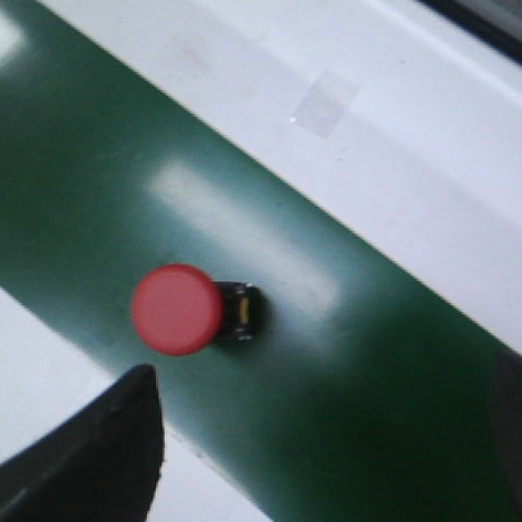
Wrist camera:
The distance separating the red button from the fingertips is 9.6 cm.
